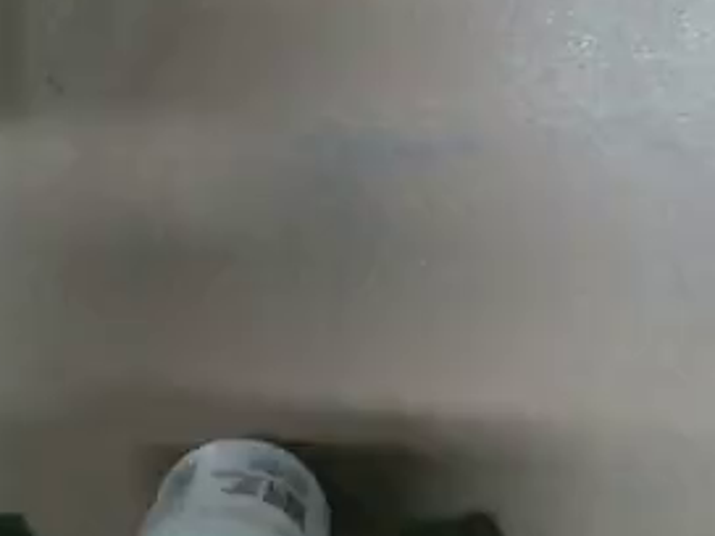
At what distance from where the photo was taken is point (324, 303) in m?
0.183

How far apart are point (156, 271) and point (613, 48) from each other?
3.45 inches

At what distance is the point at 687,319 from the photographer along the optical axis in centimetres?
18.3

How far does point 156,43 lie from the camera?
0.171 metres

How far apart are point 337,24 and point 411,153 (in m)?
0.025

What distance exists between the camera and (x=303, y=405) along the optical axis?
18.7cm

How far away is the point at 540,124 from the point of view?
0.175m

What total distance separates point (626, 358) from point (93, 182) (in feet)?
0.327

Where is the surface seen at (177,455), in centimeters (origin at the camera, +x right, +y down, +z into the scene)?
(-3.4, 3.5, 19.0)

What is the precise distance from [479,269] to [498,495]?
0.043 meters

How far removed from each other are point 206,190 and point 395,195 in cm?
3.3

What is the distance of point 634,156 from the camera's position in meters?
0.176

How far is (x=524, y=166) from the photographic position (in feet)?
0.579

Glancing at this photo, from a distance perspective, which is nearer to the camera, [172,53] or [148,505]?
[172,53]

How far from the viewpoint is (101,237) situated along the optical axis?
7.06 inches

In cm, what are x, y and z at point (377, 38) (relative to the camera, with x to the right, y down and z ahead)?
(0.3, -3.9, 17.1)

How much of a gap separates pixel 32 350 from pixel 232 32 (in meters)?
0.069

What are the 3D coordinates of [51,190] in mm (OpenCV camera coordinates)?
(-55, -14, 177)

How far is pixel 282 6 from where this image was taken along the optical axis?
0.558ft
